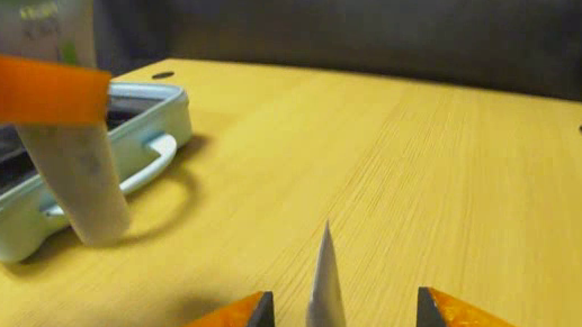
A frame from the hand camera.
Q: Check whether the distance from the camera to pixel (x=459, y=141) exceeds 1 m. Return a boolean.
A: False
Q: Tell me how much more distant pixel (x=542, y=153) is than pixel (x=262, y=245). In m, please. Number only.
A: 0.082
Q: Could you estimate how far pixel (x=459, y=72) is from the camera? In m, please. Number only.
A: 0.622
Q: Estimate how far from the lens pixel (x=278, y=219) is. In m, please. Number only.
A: 0.330
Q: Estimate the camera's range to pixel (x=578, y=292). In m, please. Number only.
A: 0.196
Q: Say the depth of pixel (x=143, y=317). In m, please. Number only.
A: 0.233
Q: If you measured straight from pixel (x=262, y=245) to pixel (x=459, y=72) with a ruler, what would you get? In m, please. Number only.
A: 0.553
